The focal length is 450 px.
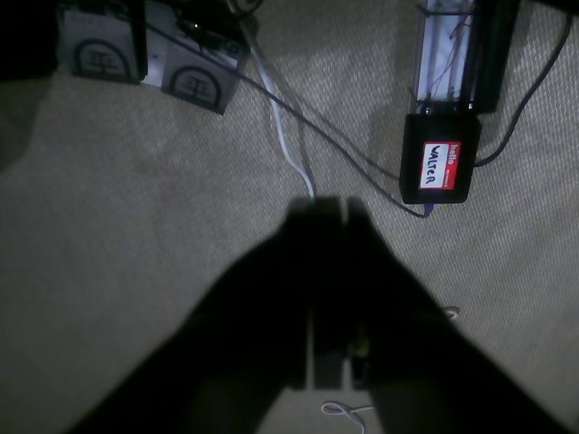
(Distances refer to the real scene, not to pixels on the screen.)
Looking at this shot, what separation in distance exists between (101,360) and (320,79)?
2.561ft

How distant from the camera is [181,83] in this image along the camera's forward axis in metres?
0.62

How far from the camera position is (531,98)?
25.94 inches

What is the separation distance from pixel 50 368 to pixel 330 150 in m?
0.82

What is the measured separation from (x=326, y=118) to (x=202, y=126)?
0.18 metres

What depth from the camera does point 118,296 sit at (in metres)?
0.89

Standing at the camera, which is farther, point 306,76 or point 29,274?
point 29,274

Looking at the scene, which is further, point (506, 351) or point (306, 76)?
point (506, 351)

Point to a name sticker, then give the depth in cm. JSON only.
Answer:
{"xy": [440, 164], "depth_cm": 60.9}

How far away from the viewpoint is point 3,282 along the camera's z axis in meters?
0.89

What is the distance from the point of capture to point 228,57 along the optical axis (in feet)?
1.95

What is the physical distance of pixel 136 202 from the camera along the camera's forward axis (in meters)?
0.77

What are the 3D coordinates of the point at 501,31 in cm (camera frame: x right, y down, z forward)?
(25.4, -22.2, 53.5)

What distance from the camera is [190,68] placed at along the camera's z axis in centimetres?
60.7

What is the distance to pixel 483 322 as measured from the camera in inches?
35.81

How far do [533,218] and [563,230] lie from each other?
0.231 ft

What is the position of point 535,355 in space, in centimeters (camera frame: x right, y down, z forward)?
(55.6, 31.3, 95.6)
